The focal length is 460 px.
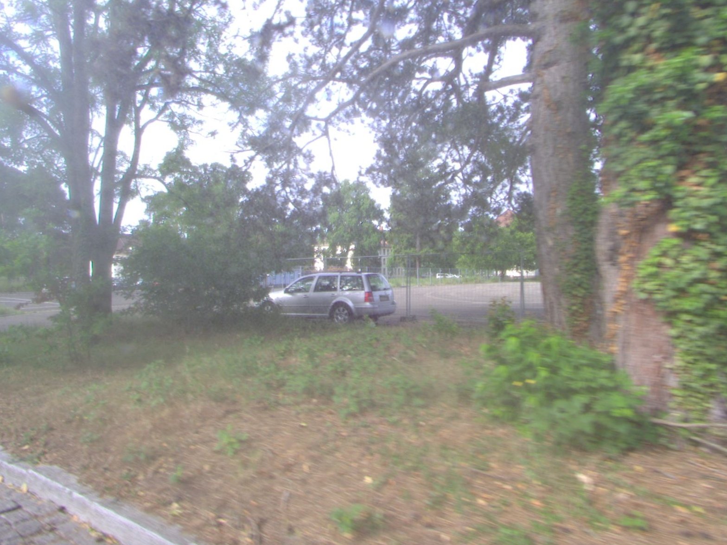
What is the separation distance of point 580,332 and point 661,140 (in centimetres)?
275

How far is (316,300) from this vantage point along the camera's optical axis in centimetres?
1247

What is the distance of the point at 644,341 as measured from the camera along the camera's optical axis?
3035 mm

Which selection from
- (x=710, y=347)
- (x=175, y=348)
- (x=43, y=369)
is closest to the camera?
(x=710, y=347)

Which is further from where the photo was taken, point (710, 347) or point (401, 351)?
point (401, 351)

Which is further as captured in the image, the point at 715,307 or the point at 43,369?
the point at 43,369

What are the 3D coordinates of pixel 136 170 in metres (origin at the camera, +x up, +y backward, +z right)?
(2.30, -10.61, -5.33)

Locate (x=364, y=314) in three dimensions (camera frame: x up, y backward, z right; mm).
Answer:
(-979, -10879, 24)

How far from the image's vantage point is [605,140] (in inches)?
141

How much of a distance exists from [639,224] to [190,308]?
8.74 meters

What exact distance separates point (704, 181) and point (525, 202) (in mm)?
9372

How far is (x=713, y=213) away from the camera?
2756 mm

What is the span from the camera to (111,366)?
6.72 metres

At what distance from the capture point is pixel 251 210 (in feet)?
30.4

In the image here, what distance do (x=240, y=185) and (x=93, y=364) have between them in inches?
166

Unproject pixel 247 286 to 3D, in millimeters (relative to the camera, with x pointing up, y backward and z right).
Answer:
(-297, -9797, -2516)

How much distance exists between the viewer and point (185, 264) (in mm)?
8833

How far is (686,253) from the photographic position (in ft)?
9.42

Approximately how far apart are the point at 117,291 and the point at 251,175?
3640 mm

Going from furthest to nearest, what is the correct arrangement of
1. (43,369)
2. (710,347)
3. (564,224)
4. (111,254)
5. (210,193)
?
1. (111,254)
2. (210,193)
3. (43,369)
4. (564,224)
5. (710,347)

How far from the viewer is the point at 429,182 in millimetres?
12967

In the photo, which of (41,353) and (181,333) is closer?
(41,353)

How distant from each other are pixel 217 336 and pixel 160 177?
4458mm
